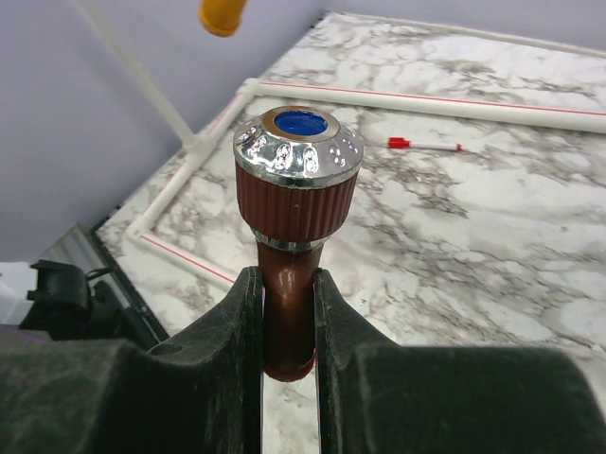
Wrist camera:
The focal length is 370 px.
> So how far away from us is the point at <193, 138> in this picture in centimetres? Tell me briefly.
About 67.7 cm from the camera.
> Please tell me the depth of the point at <467, 29> as seen from the camera. Report lengths in centimetres. Tell me briefly.
I'd say 66.0 cm.
> Distance between the point at <393, 146> and the point at <467, 29> please
Report lengths in centimetres. Tell me briefly.
approx 29.6 cm
> How long would a straight line from the point at <276, 158> to the point at <364, 249> be in centimetres? Tell me briefly.
The distance is about 41.1 cm.
> depth from camera for the point at <393, 146>
Report lengths in centimetres. Tell me briefly.
I'd say 56.6 cm.
> Which has the larger depth value, the point at <288, 65> or the point at <276, 158>? Tell me briefly.
The point at <288, 65> is more distant.
> Please tell me the depth of the point at <180, 406> as seen from the camera. Report lengths in centimetres. Tell me briefly.
Its depth is about 5.5 cm.
